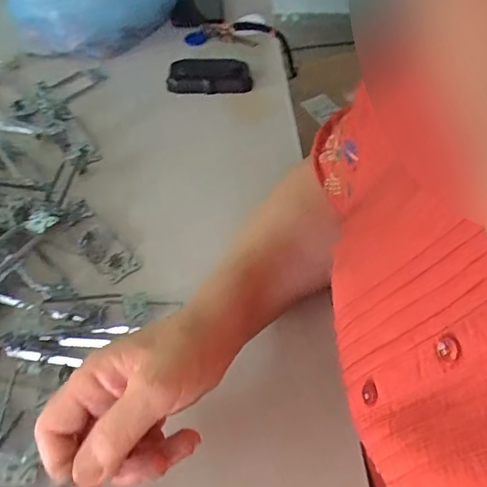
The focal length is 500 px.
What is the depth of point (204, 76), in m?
0.647
